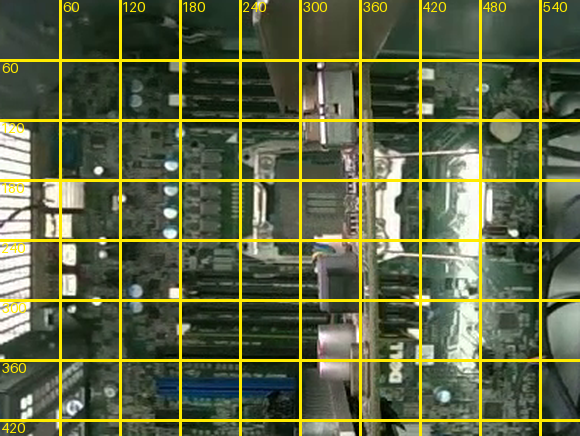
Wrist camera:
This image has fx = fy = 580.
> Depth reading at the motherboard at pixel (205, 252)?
about 35.8 centimetres
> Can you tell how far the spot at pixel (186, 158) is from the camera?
about 35.8 centimetres
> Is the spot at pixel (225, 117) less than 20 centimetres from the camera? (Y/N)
N
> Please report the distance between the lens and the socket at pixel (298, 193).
about 35.7 centimetres
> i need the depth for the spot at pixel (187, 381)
about 35.5 centimetres
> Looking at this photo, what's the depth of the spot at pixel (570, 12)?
about 26.0 centimetres
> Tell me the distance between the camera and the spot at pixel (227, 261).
about 35.8 centimetres
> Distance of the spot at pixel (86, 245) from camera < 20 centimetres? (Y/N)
N
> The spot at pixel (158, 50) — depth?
about 35.7 centimetres
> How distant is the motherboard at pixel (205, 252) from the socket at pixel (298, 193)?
about 6.8 centimetres
